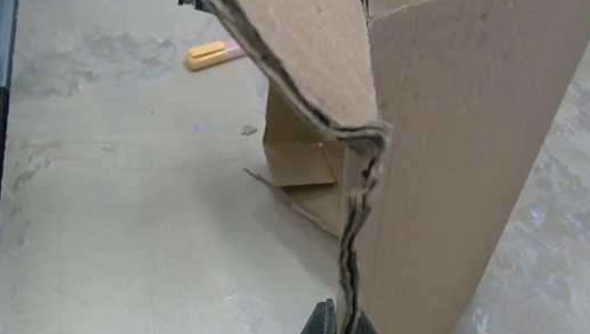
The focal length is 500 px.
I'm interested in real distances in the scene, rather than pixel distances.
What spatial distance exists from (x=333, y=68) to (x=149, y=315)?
0.35m

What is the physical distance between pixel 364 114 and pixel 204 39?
58.6cm

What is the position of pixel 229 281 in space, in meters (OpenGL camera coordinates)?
(-0.052, -0.092, -0.398)

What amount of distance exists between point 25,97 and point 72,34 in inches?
4.53

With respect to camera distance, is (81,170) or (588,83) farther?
(588,83)

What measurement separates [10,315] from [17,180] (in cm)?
13.9

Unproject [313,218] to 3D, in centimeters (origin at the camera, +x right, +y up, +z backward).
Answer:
(1.7, -4.6, -43.6)

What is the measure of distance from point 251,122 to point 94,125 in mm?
155

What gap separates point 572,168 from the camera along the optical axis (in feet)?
1.57

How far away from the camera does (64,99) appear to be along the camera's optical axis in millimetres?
549

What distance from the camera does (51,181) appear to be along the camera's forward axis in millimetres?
473

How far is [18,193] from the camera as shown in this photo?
1.518 feet

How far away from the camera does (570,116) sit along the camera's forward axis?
532 millimetres

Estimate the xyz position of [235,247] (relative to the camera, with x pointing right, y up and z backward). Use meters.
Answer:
(-0.049, -0.068, -0.420)

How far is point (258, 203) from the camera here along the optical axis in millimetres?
452

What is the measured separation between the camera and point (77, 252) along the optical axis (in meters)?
0.42

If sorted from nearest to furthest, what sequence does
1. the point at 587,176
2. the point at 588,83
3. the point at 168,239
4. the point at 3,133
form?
the point at 168,239
the point at 587,176
the point at 3,133
the point at 588,83

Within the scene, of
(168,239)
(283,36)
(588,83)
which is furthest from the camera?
(588,83)

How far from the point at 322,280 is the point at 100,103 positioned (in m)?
0.31

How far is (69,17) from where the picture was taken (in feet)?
2.15

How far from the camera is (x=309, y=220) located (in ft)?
1.44

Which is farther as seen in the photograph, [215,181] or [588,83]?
[588,83]
